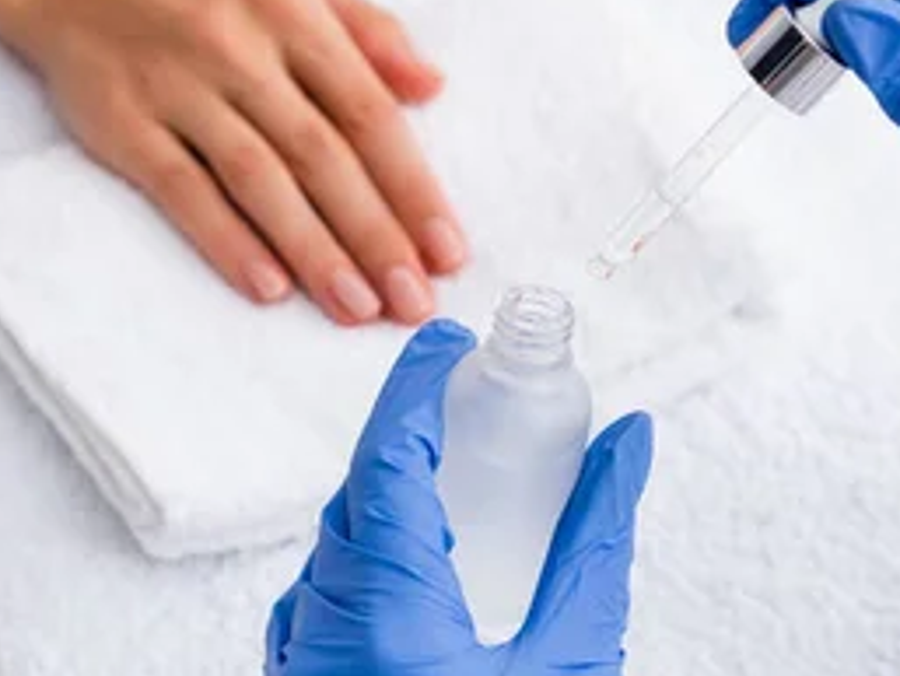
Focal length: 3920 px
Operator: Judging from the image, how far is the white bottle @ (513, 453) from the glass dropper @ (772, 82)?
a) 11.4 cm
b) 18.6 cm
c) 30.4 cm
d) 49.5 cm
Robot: a
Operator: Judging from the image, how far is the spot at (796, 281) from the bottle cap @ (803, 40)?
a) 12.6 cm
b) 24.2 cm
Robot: a
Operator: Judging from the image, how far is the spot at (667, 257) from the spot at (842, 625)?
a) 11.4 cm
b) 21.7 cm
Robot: a
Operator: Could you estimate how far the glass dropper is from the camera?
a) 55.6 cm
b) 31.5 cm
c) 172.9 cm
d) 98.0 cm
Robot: d
